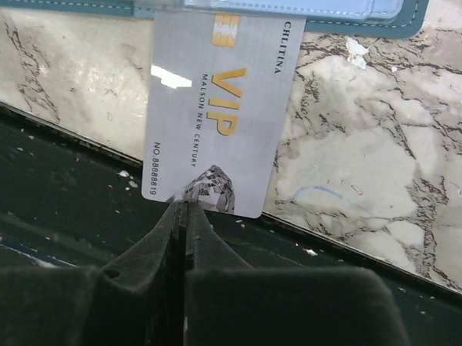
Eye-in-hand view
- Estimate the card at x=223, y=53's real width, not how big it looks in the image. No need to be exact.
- Approximately 5 cm
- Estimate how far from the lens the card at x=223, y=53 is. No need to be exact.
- Approximately 13 cm
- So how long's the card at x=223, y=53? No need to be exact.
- Approximately 8 cm
